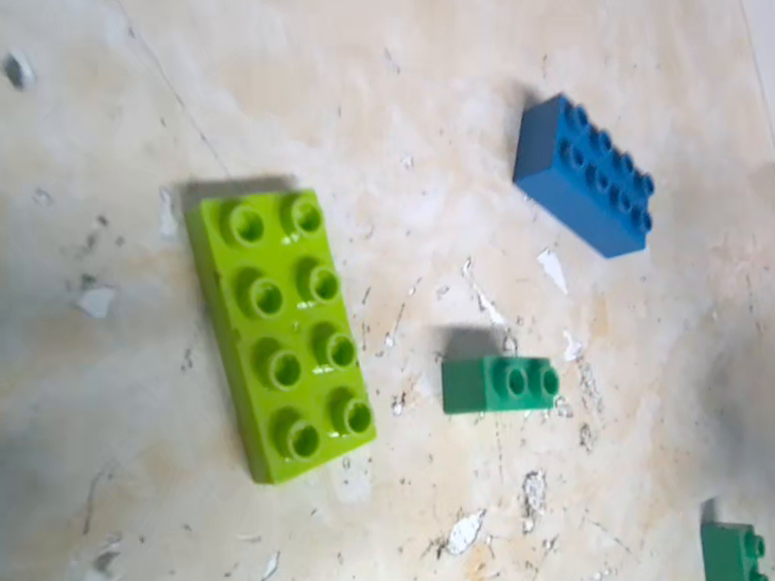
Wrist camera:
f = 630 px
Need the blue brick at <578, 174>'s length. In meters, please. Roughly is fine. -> About 0.07 m
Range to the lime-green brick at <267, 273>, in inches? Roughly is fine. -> About 6 in
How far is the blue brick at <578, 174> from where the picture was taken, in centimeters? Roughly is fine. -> About 24 cm
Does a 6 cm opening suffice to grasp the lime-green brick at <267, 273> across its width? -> Yes
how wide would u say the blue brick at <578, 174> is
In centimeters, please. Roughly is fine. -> About 3 cm
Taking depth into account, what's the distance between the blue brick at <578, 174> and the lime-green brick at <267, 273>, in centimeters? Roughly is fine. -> About 13 cm
